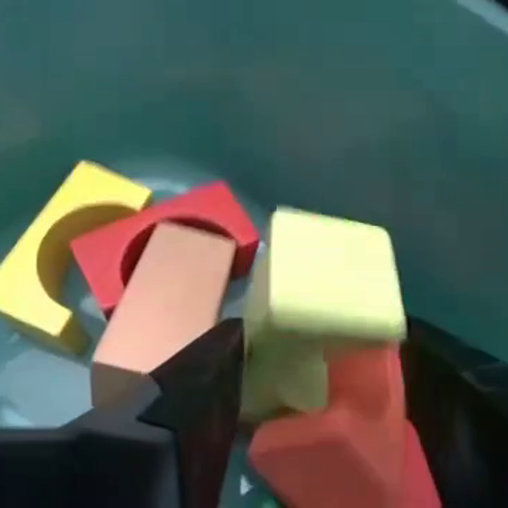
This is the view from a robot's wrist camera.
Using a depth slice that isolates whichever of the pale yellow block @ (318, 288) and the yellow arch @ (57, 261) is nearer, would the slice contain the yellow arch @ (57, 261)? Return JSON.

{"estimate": "no"}

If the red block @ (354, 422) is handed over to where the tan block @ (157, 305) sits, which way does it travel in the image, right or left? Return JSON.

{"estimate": "left"}

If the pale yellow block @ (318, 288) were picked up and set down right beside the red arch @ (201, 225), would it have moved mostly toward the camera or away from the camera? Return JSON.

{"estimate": "away from the camera"}

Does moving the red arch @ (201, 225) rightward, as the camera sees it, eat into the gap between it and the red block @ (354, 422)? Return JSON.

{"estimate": "yes"}

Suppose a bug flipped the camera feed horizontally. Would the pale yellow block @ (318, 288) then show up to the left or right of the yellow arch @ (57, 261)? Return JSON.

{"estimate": "left"}

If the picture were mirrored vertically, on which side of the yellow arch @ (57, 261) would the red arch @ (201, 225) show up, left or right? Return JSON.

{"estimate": "right"}

